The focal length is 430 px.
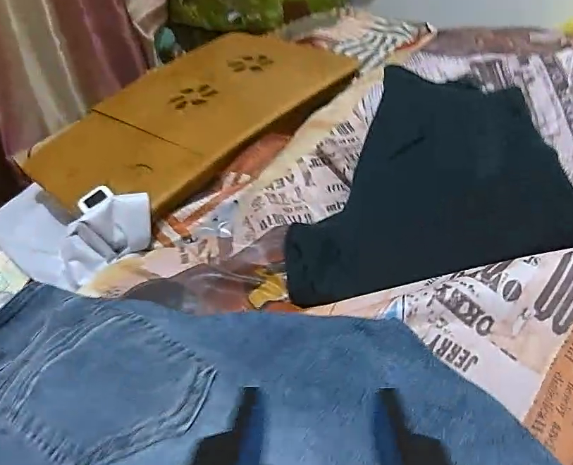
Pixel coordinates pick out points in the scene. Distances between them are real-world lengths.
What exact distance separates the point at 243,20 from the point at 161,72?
0.79m

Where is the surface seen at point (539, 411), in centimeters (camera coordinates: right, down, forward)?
(13.9, 9.4, 19.6)

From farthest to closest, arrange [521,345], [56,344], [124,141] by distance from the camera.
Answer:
[124,141]
[56,344]
[521,345]

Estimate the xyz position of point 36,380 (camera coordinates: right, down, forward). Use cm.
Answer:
(-16.5, 8.9, 23.9)

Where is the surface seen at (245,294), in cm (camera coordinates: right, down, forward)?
(-3.5, 5.3, 37.4)

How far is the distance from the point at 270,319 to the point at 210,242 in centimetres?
18.0

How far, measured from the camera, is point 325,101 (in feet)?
2.22

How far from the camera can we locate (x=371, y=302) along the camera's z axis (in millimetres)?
287

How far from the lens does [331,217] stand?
1.362 ft

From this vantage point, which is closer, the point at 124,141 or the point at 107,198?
the point at 107,198

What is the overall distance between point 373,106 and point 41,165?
20.00 inches

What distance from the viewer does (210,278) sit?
373mm

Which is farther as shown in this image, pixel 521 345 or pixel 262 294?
pixel 262 294

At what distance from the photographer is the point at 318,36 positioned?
0.87m

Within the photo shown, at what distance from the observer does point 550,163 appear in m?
0.32

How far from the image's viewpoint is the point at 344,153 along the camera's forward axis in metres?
0.47

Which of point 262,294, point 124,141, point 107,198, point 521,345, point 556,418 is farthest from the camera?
point 124,141

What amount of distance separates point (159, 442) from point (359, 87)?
536 millimetres

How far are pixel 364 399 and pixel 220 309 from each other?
190 millimetres

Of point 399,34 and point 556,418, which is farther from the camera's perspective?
point 399,34

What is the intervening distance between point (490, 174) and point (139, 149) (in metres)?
0.45

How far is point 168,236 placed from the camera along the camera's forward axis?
52.3cm

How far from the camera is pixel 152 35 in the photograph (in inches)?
59.77
